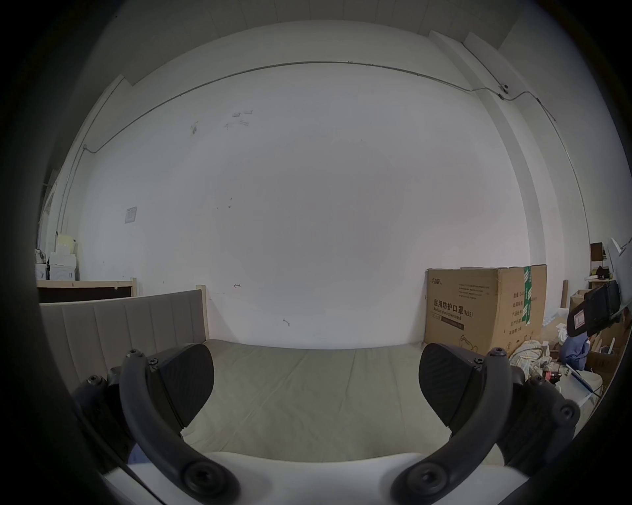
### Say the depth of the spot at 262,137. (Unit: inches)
About 48.7 in.

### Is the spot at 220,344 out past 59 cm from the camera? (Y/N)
Y

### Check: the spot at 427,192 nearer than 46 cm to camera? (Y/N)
N

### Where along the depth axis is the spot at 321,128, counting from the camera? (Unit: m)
Its depth is about 1.217 m.

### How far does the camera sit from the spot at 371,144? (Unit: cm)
Roughly 118.4 cm.

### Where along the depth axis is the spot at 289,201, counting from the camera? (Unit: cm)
Its depth is about 118.0 cm.

